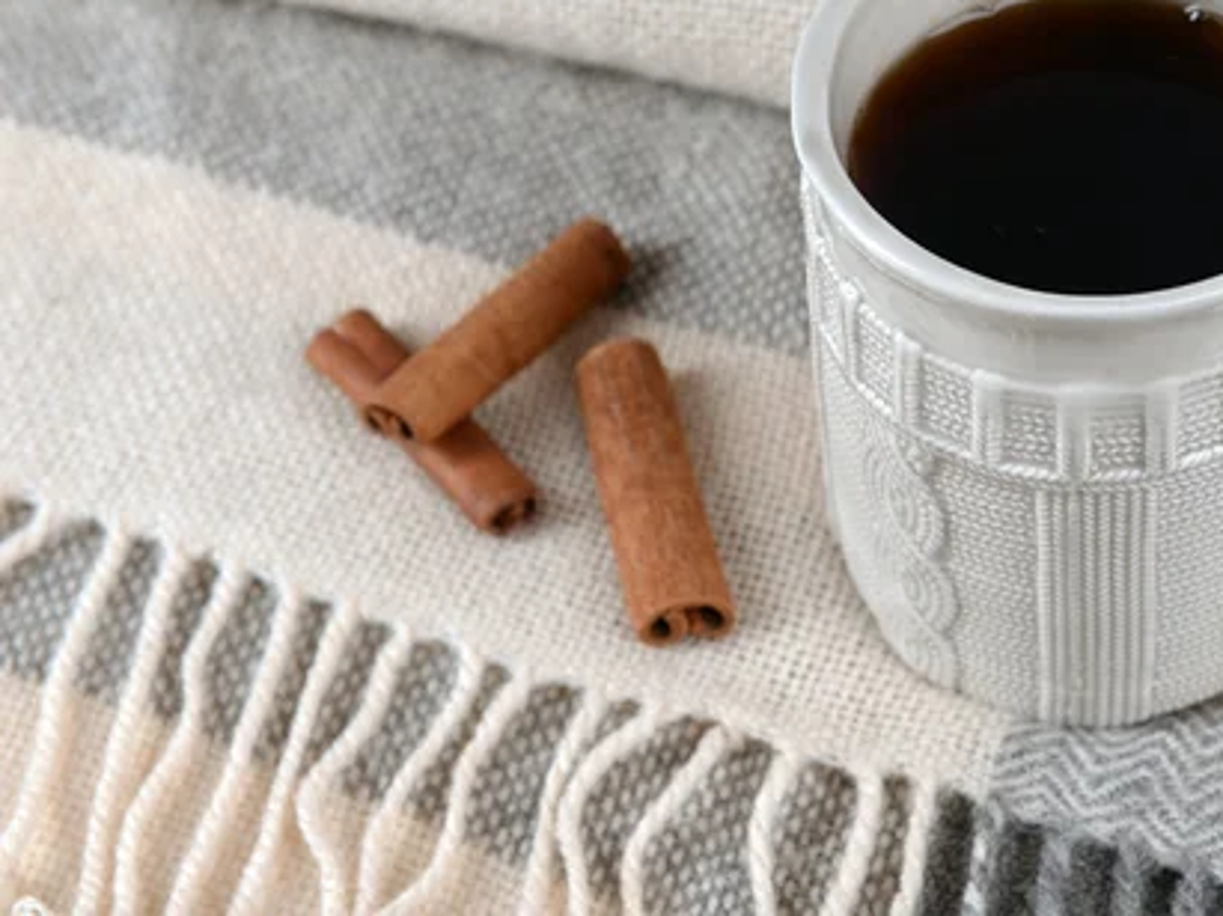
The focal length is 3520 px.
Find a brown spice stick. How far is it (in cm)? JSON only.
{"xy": [653, 498], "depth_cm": 62.0}
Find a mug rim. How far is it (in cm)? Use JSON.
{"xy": [1037, 298], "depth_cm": 50.7}
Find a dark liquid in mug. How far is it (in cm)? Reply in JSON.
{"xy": [1093, 147], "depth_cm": 55.8}
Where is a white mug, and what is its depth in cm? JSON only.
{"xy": [1167, 397], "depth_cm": 52.1}
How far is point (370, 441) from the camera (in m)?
0.649
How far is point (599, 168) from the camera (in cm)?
68.1
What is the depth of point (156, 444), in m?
0.647
